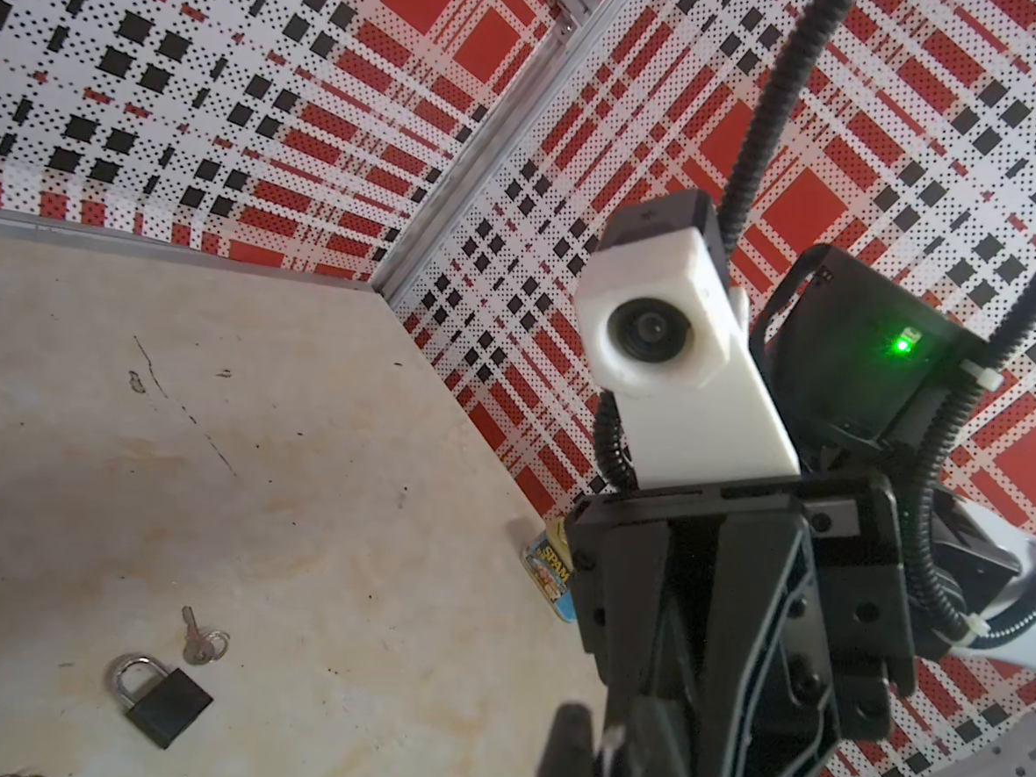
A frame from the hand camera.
the dark padlock at pixel (170, 705) actual length (mm): 54
